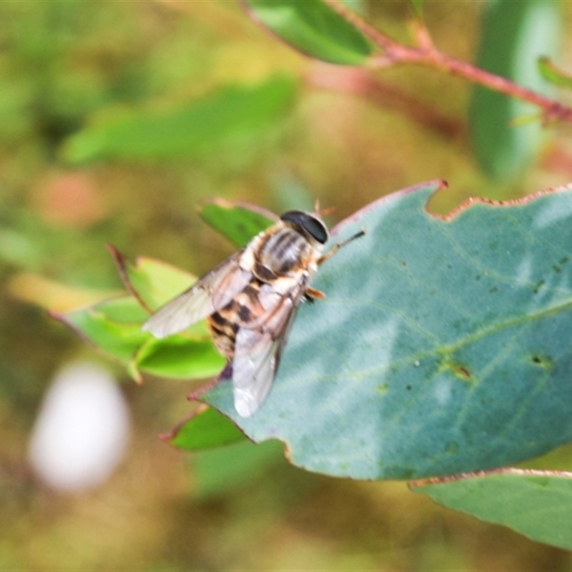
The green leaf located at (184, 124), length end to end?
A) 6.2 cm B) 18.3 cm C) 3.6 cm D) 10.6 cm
C

